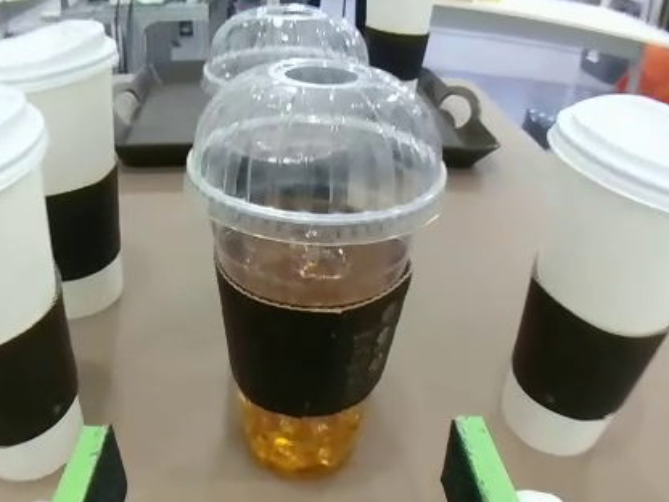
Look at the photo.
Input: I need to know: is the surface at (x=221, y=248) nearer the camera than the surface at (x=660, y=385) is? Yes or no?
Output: Yes
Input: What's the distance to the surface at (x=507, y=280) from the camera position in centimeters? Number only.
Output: 40.9
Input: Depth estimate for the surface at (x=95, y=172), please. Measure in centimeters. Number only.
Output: 29.7
